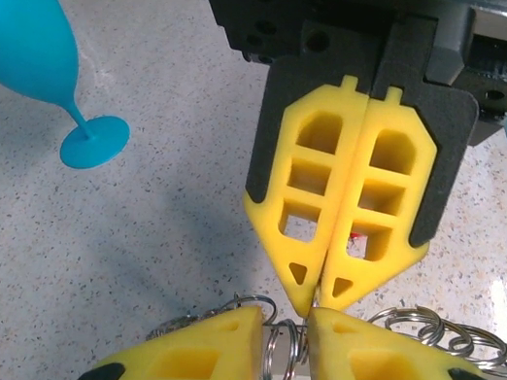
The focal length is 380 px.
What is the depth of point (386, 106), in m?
0.092
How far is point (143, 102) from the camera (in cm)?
43.1
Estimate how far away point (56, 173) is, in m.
0.380
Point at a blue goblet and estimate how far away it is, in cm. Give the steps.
Location: (22, 42)
Endpoints: (1, 83), (75, 42)
Size in the image = √((75 − 1)² + (83 − 42)²) = 85 px
True size ≈ 6.5 cm
Distance = focal length × true size / size in the image = 380 × 6.5 / 85 = 29.1 cm
